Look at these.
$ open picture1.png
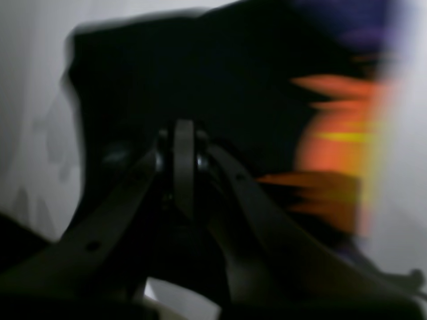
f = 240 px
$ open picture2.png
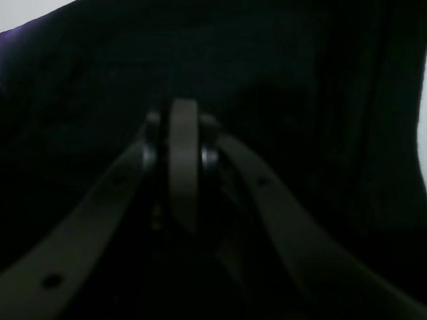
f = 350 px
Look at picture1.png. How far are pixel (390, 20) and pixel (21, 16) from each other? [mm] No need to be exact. Roughly 405 mm.
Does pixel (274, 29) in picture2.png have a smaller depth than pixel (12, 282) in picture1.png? Nope.
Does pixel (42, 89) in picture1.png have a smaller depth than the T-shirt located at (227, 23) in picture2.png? Nope.
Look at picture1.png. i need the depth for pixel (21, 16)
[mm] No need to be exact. Roughly 300 mm.
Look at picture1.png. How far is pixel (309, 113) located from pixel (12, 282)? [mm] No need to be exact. Roughly 155 mm.
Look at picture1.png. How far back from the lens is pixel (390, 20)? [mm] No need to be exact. Roughly 143 mm.
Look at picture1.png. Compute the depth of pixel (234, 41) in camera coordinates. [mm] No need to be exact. Roughly 168 mm.
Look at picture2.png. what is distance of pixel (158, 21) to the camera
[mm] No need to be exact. Roughly 179 mm.
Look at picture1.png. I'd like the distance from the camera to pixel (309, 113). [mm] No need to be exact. Roughly 153 mm.
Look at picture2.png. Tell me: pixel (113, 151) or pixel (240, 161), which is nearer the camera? Pixel (240, 161).
